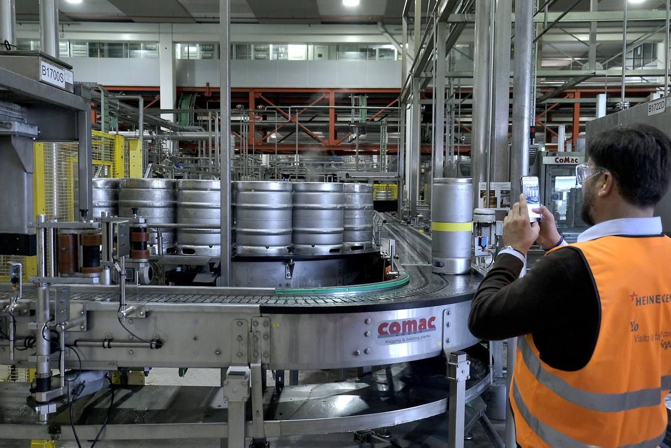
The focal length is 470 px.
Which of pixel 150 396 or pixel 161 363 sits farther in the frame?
pixel 150 396

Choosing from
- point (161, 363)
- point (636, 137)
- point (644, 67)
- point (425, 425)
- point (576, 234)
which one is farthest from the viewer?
point (644, 67)

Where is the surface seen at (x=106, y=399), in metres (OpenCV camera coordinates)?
(-1.15, 0.89, 2.34)

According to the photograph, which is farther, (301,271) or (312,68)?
(312,68)

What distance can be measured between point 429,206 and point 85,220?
24.9 ft

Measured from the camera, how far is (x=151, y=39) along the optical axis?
15117 mm

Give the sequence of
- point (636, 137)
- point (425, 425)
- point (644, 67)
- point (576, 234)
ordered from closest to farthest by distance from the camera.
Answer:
point (636, 137) < point (425, 425) < point (576, 234) < point (644, 67)

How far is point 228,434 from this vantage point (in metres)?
2.03

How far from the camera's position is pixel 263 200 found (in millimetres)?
3049

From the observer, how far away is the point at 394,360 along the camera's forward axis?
2.15 metres

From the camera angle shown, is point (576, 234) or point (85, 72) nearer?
point (576, 234)

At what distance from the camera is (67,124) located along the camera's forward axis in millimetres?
2660

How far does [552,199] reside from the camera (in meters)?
8.07

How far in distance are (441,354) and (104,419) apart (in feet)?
5.26

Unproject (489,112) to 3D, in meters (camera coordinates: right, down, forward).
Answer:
(1.48, -1.07, 4.46)

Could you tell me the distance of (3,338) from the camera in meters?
2.07

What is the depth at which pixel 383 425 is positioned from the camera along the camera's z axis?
215cm

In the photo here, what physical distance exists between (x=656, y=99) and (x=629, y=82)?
10523mm

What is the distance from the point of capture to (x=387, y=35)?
15.0 metres

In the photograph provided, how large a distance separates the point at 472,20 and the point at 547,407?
5.62 metres

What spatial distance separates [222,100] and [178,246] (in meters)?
1.11

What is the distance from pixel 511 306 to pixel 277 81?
49.5ft

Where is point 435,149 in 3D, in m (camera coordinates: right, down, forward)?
(1.59, -1.19, 7.40)
